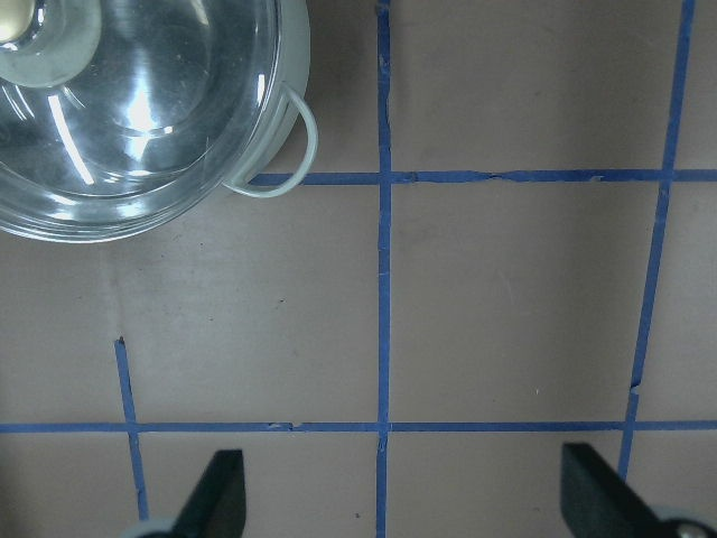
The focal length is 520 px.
closer: the surface at (92, 284) or the surface at (17, 229) ... the surface at (17, 229)
direct distance the surface at (17, 229)–the surface at (506, 411) ... 42.5 cm
sensor-to-surface at (380, 45) distance ... 41.2 cm
